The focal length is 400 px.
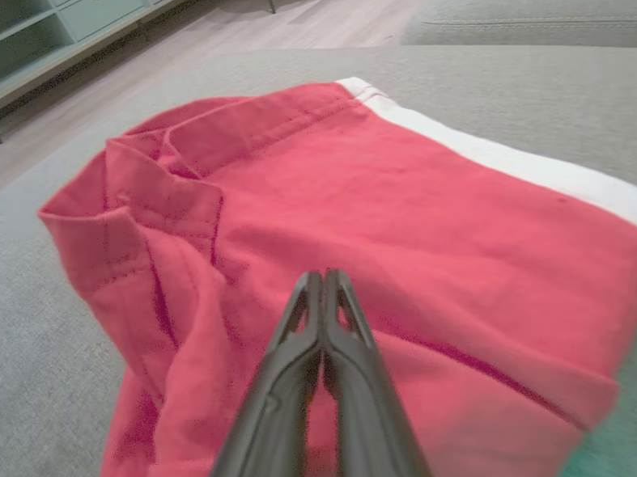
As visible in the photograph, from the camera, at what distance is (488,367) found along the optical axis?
9.5 cm

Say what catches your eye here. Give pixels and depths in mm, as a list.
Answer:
- red garment (366, 178): 142 mm

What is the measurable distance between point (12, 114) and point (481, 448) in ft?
8.04

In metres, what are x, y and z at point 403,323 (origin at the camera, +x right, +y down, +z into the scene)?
(0.022, 0.022, 0.103)

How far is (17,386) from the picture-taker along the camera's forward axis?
196mm

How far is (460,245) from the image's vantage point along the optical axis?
0.12m

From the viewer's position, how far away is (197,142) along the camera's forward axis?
14.5 centimetres

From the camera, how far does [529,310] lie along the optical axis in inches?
4.05

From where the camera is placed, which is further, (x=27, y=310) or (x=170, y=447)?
(x=27, y=310)

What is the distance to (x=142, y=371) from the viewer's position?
0.11m

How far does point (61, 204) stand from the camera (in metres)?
0.12

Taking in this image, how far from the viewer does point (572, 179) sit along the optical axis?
0.13 metres

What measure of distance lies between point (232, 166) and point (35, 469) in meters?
0.15

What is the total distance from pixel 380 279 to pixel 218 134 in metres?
0.09

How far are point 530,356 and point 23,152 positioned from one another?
6.182 feet

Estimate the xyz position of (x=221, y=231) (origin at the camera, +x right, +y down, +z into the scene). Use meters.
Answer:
(-0.031, -0.002, 0.128)

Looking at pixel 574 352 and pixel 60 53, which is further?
pixel 60 53

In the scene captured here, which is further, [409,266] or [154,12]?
[154,12]
